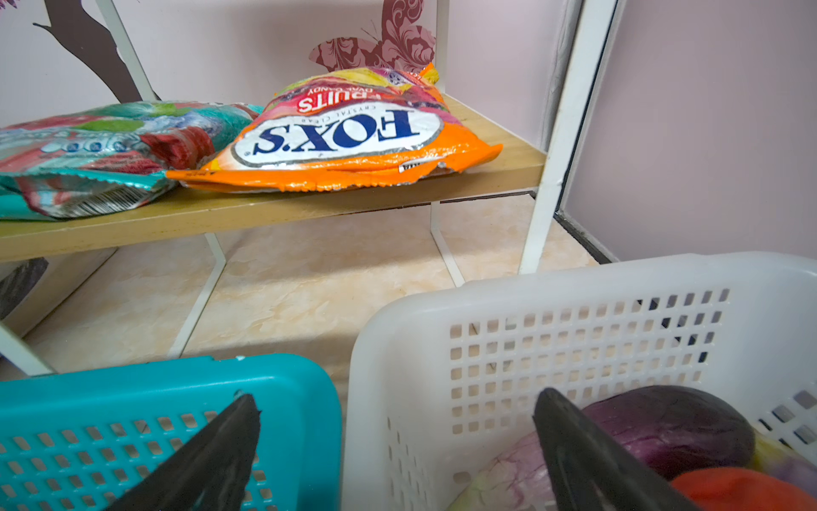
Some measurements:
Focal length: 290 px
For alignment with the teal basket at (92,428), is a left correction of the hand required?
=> yep
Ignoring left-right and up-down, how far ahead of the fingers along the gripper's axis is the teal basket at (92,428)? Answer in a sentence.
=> The gripper's remaining advance to be level with the teal basket at (92,428) is 0.8 inches.
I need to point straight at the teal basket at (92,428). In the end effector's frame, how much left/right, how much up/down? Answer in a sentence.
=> Aligning the claw with the teal basket at (92,428) in the tool frame takes 5.4 inches left and 1.6 inches down.
